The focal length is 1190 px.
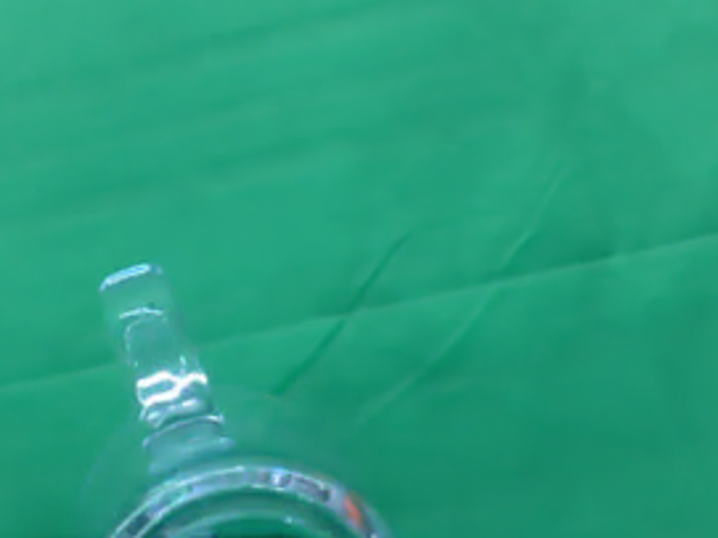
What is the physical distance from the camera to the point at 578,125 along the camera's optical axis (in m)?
0.392

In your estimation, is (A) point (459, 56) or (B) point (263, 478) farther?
(A) point (459, 56)

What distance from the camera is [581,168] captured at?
0.391 m

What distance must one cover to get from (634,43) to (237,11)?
0.130m

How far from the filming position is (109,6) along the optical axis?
395 mm

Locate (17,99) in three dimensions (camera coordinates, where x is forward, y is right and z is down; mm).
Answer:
(393, -114, -56)

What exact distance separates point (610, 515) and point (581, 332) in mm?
58

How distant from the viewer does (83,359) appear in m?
0.388

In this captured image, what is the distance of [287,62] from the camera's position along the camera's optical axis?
15.52 inches

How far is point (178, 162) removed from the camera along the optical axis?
392mm

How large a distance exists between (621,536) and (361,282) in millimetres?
115

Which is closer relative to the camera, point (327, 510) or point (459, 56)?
point (327, 510)

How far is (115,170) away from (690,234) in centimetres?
18.7

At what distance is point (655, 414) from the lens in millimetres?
386

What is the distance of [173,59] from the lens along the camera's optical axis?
39.4 centimetres

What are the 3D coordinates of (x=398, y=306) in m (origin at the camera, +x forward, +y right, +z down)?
(0.389, 0.013, 0.012)

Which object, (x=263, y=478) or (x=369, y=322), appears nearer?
(x=263, y=478)

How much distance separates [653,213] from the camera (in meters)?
0.390

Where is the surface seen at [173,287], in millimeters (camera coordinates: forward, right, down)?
(389, -61, 6)

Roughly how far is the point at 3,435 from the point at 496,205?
178mm

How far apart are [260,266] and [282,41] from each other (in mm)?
75
